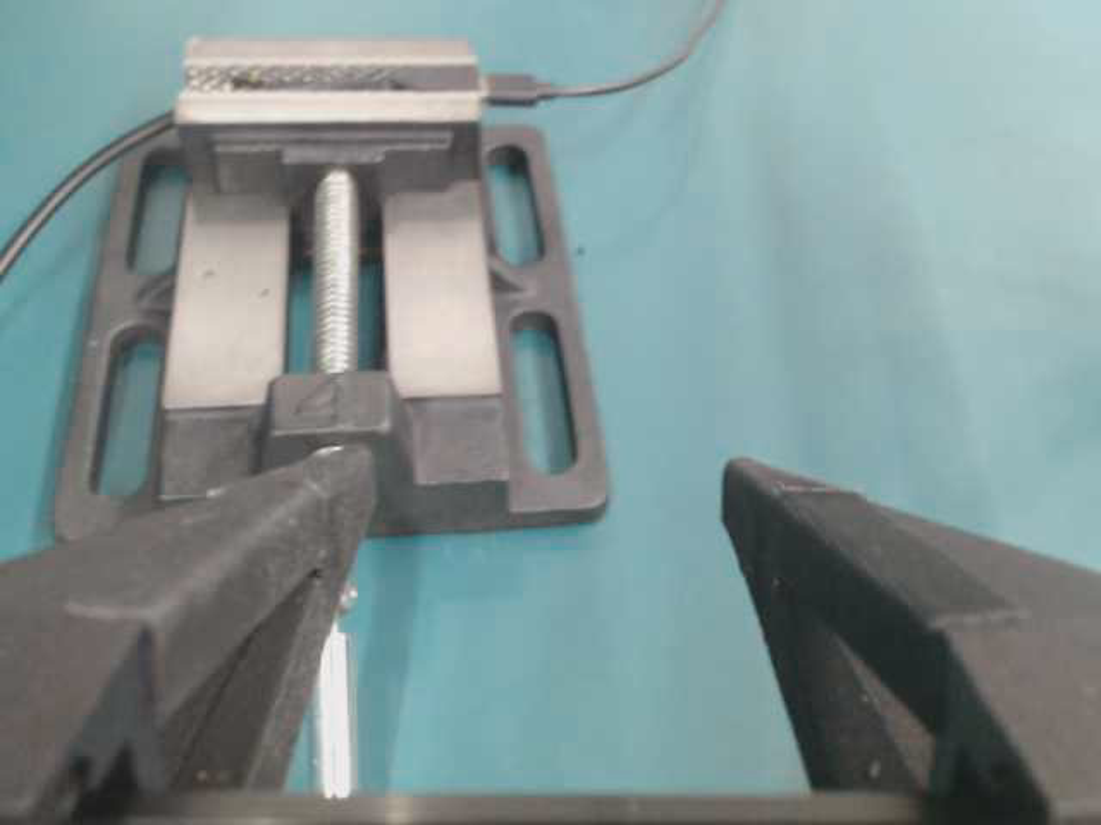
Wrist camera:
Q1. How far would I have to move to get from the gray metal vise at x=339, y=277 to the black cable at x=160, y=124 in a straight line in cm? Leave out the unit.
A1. 10.4

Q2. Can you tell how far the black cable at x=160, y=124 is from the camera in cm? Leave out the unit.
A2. 38.5

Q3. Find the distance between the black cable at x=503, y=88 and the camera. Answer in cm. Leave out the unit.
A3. 39.7

